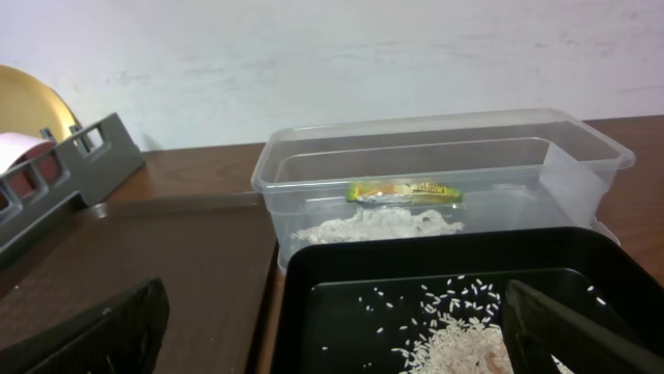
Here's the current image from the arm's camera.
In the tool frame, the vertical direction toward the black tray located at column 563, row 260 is down.
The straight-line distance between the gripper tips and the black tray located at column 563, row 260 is 0.300 m.
